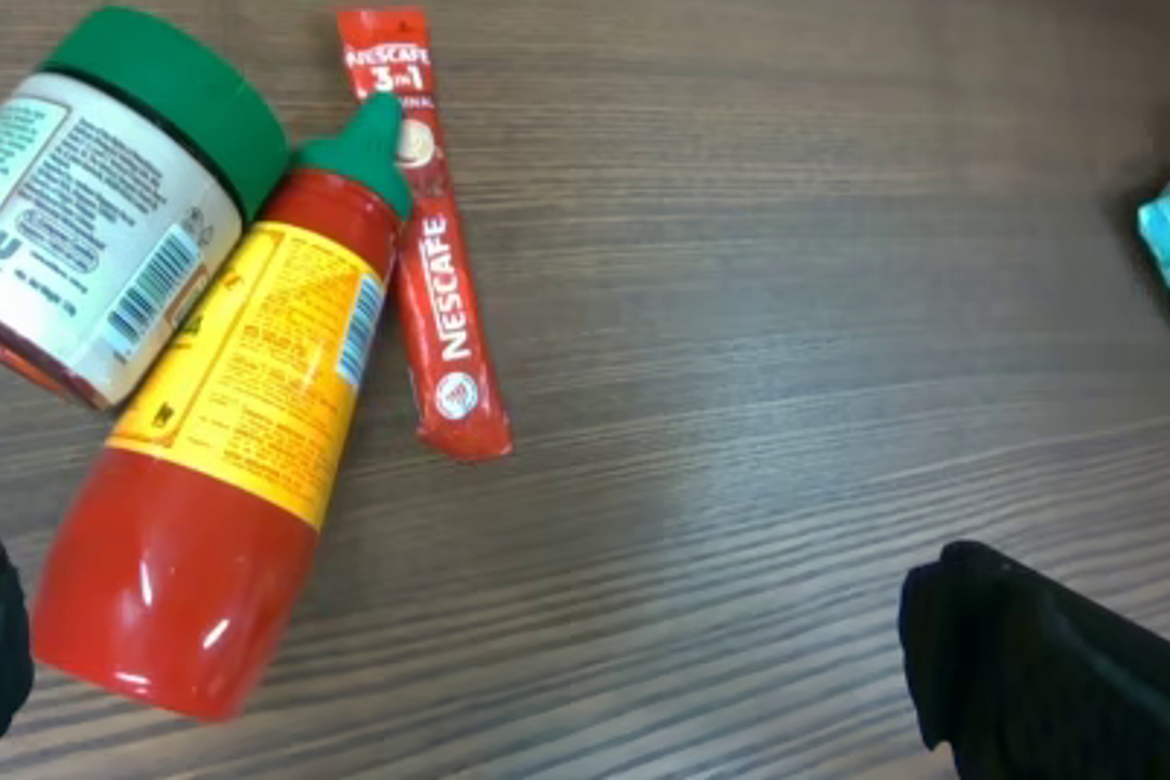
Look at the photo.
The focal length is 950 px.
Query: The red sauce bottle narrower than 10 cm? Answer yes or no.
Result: Yes
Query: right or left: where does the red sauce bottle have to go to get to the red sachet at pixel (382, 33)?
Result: Right
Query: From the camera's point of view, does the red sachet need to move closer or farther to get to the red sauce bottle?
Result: Closer
